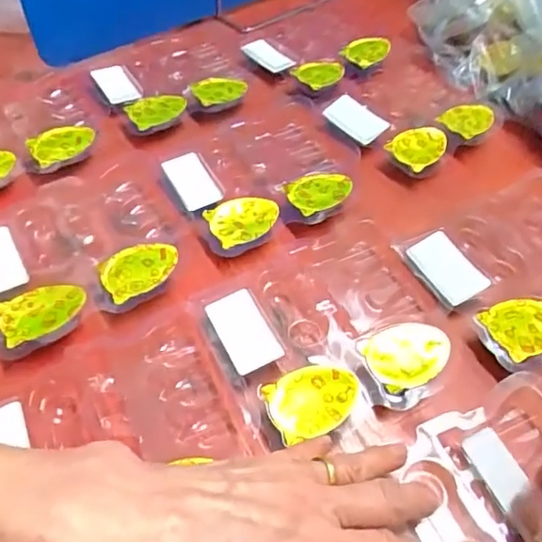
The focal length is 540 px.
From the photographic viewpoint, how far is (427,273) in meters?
0.375

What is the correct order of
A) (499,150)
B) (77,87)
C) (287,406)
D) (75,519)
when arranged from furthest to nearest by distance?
(77,87), (499,150), (287,406), (75,519)

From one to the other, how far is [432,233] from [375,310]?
0.077 meters

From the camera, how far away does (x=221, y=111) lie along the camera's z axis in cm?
49.7

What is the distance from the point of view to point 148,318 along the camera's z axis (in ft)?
1.114

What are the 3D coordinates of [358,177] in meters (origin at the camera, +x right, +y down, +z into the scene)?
(0.070, -0.075, 0.431)

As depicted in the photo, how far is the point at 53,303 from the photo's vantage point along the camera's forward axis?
0.340 metres

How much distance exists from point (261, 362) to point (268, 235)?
0.102m

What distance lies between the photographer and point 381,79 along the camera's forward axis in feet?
1.798

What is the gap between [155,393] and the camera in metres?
0.316

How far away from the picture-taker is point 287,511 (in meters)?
0.201

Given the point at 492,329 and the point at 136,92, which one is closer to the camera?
the point at 492,329

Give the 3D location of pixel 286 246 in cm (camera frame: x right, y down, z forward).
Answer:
(1.1, -1.8, 38.3)

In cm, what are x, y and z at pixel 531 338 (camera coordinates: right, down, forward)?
(16.0, 4.1, 33.2)

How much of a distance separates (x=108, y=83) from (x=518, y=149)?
1.245ft

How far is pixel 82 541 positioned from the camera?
6.92 inches

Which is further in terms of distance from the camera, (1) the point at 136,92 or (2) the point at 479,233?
(1) the point at 136,92

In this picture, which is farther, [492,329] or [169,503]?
[492,329]

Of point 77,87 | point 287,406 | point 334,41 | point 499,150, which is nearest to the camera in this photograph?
point 287,406

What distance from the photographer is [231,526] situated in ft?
0.629

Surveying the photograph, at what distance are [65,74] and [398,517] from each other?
496 mm

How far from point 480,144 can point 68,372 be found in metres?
0.378

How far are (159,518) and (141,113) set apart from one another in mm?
374
